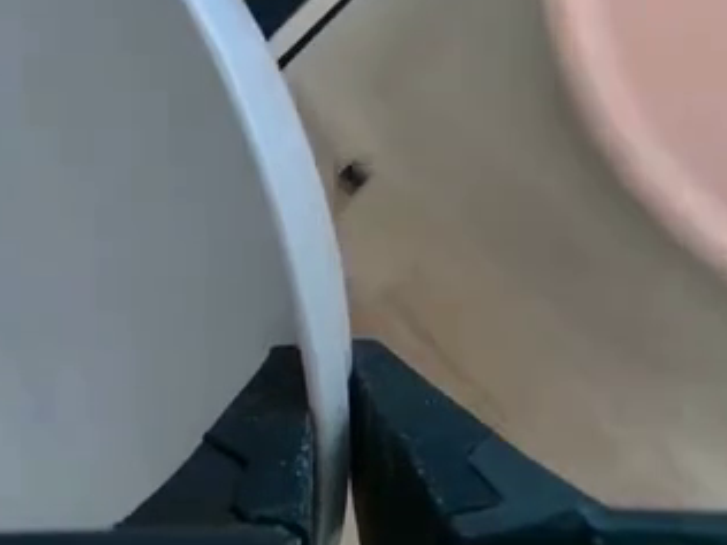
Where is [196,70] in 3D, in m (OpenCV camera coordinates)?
(-0.024, -0.029, 0.104)

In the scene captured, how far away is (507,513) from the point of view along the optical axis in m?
0.063

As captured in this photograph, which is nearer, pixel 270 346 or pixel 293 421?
pixel 293 421

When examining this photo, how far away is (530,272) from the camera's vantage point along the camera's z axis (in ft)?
1.097

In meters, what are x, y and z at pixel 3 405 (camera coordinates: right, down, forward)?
(-0.077, 0.029, 0.151)

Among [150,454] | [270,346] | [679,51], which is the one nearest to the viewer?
[270,346]

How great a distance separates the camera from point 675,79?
18.8 centimetres

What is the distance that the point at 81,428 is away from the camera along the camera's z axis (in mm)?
142

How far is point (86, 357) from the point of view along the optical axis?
0.137 metres

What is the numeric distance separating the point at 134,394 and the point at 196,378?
1.8 cm

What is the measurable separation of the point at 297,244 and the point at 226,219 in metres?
0.024

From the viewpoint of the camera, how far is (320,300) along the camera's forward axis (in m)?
0.091

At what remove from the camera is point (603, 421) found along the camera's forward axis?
1.089 feet

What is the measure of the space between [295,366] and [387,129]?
255mm

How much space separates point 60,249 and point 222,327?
0.130 ft

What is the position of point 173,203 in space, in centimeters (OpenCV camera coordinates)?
(-3.0, -1.1, 11.5)

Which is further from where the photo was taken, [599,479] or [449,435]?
[599,479]

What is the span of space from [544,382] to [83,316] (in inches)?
9.44

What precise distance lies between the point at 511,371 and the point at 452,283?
0.147 ft

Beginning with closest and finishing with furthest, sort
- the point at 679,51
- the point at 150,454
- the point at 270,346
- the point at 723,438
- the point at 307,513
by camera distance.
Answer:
the point at 307,513
the point at 270,346
the point at 150,454
the point at 679,51
the point at 723,438

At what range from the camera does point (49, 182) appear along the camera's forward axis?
0.422 ft

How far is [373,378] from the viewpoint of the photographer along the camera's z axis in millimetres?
93

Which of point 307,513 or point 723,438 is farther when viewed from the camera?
point 723,438
